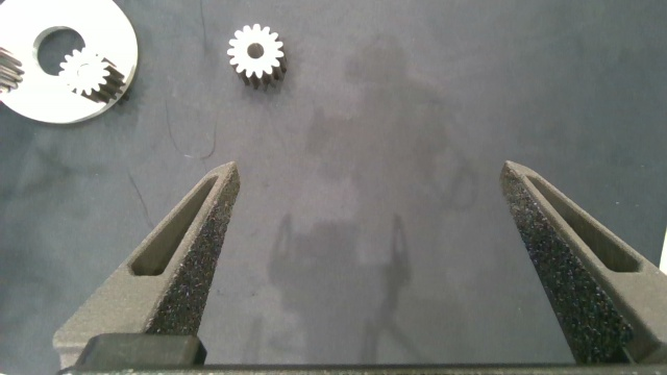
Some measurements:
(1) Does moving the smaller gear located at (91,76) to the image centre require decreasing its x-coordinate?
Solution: no
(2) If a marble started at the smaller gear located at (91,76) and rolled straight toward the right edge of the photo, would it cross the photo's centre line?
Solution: yes
